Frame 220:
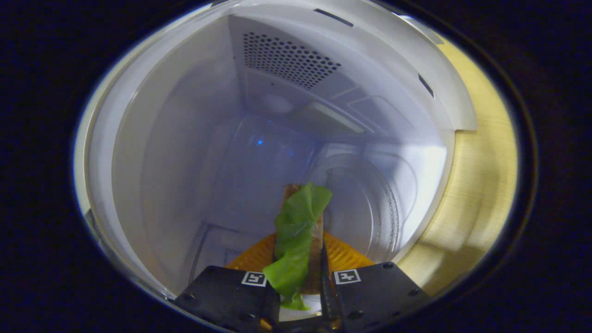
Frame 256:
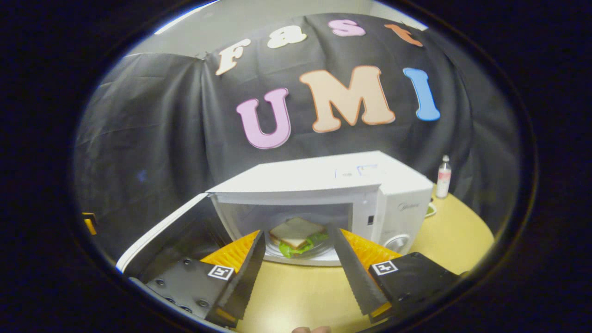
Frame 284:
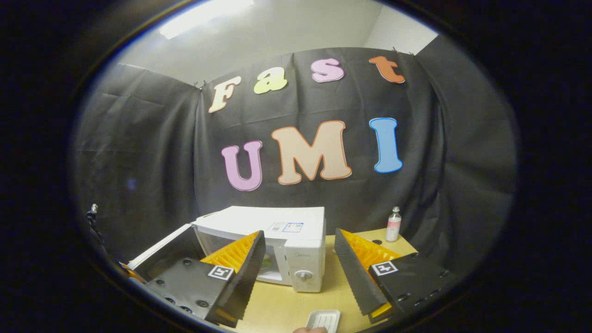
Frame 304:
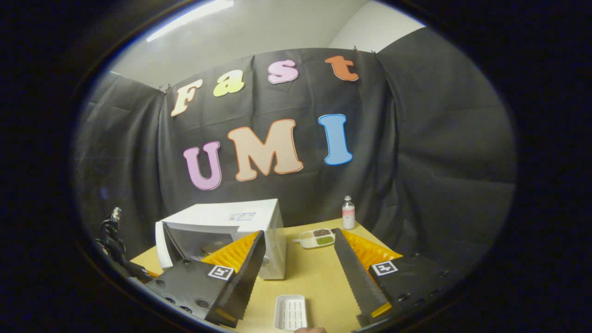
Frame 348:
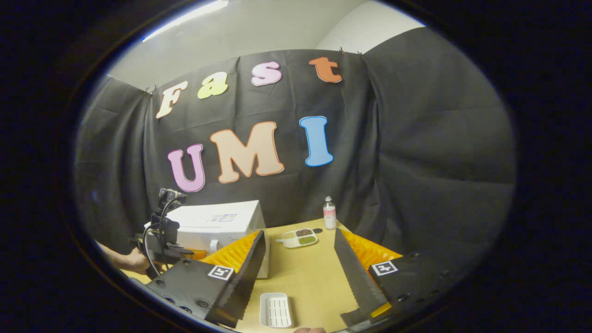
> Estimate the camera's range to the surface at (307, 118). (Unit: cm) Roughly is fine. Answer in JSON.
{"estimate_cm": 86}
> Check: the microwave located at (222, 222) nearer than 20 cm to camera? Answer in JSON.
{"estimate": false}
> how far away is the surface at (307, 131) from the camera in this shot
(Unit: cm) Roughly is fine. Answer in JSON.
{"estimate_cm": 86}
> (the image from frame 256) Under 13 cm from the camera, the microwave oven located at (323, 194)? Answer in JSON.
{"estimate": false}
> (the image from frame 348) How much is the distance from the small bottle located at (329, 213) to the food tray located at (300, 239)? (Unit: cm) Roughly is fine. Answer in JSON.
{"estimate_cm": 20}
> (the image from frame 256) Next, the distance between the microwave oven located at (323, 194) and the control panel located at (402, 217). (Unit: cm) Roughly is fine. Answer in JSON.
{"estimate_cm": 13}
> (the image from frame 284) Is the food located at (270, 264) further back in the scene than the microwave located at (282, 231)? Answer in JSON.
{"estimate": true}
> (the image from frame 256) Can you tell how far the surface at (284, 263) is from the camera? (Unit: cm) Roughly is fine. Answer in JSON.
{"estimate_cm": 32}
